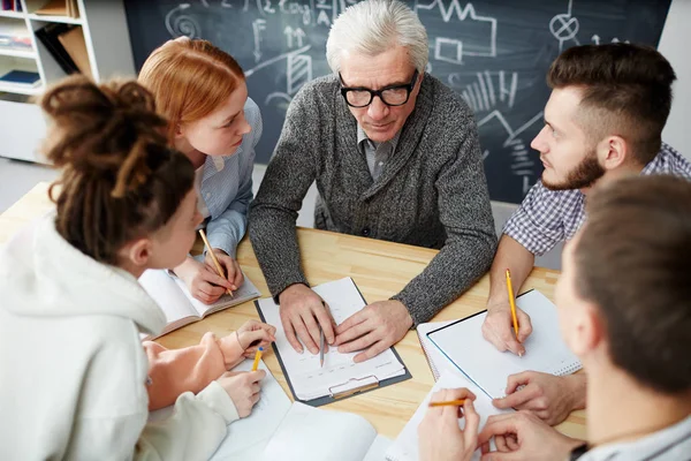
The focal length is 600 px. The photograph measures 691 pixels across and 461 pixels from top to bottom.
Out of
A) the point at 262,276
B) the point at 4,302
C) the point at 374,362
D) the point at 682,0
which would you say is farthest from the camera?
the point at 682,0

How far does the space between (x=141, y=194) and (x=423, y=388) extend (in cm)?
63

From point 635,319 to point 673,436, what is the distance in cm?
18

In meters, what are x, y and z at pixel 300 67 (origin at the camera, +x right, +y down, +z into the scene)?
(-0.22, -0.77, 2.84)

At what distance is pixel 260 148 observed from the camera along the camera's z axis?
10.5ft

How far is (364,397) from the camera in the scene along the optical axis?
1123mm

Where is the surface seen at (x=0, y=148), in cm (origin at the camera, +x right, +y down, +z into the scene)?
(-185, -44, 321)

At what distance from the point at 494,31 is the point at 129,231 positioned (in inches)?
80.5

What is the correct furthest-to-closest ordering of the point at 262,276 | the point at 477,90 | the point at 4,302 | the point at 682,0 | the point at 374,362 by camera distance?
1. the point at 477,90
2. the point at 682,0
3. the point at 262,276
4. the point at 374,362
5. the point at 4,302

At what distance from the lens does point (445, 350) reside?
121cm

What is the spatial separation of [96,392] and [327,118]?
3.00 ft

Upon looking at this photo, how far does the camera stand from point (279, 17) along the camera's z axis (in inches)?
108

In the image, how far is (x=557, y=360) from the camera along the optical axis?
1188mm

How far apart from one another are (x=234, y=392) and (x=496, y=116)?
2025 millimetres

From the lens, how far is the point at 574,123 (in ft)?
4.35

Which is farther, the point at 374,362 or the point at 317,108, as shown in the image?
the point at 317,108

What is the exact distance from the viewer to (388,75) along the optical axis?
1391 millimetres

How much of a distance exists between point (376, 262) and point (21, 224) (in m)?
0.90

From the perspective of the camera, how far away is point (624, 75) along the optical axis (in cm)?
126

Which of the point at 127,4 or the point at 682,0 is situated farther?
the point at 127,4

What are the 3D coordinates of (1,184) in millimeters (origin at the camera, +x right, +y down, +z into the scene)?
(-1778, -235, 3090)

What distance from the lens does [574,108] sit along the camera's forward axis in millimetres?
1319

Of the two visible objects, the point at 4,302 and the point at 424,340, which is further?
the point at 424,340
